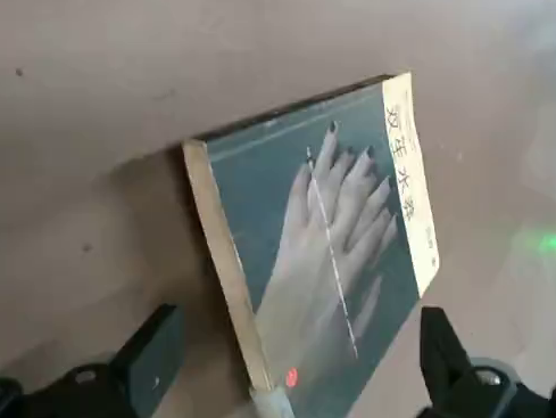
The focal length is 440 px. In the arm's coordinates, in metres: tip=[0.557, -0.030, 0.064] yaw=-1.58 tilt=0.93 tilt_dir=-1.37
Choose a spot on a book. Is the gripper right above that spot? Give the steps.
Book: at (310, 194)
Going straight down, the gripper lands at: (234, 299)
Gap right in the image ≈ 0.051 m
Gap up in the image ≈ 0.042 m
Image right, in the arm's axes = (cos(yaw), sin(yaw)) = (cos(-1.58), sin(-1.58)) = (-0.009, -1.000)
Image up, in the arm's axes = (-sin(yaw), cos(yaw)) = (1.000, -0.009)
Move = gap right * image right + gap up * image up = 0.051 * (-0.009, -1.000) + 0.042 * (1.000, -0.009) = (0.042, -0.051) m
New position = tip + move = (0.557, -0.030) + (0.042, -0.051) = (0.599, -0.081) m
Distance to move = sqrt(0.042^2 + (-0.051)^2) = 0.066 m
Lined up (within 0.02 m)? 0.066 >= 0.02, so no
